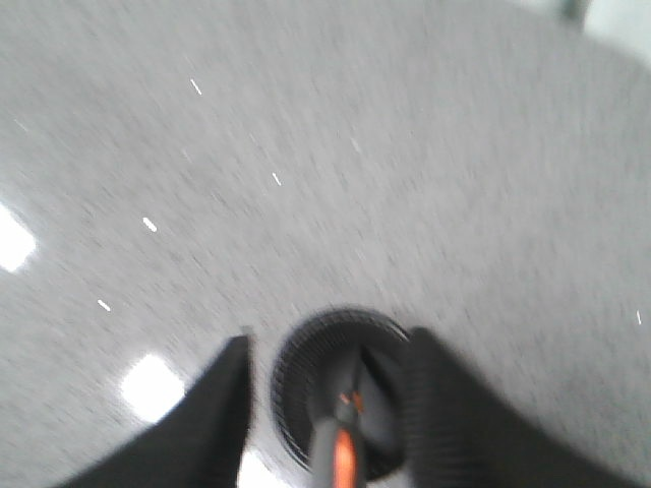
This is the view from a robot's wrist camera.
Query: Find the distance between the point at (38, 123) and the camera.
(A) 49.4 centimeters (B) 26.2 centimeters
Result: A
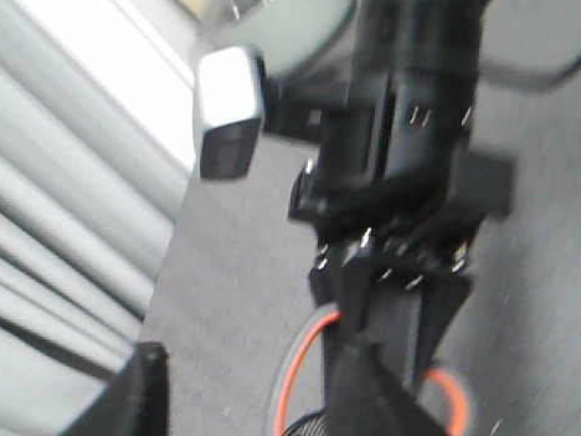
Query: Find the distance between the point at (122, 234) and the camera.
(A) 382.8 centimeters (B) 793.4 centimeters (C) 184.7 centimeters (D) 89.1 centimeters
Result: D
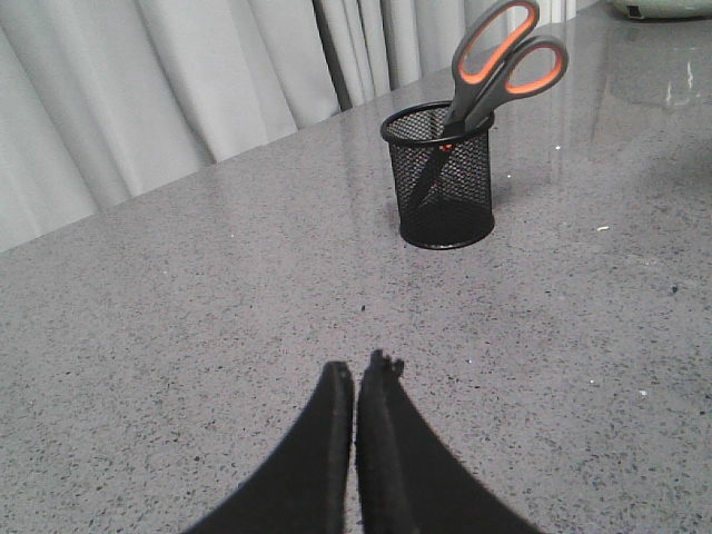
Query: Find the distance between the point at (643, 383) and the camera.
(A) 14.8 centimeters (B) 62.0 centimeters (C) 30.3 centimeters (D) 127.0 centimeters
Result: C
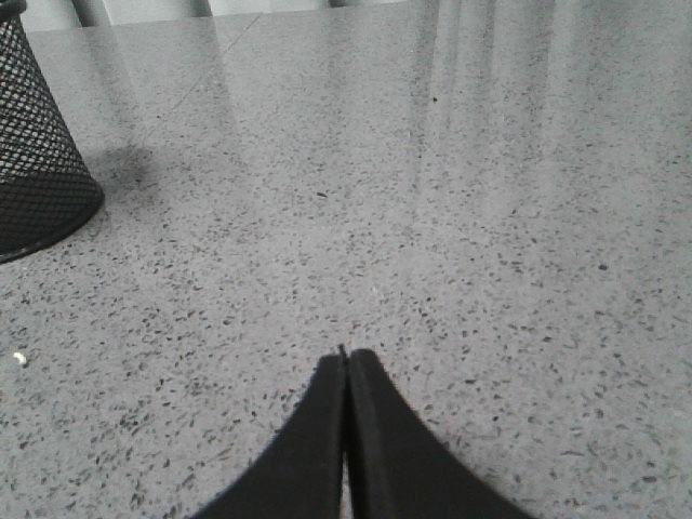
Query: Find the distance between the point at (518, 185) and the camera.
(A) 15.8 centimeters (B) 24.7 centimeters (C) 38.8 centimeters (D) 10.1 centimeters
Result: B
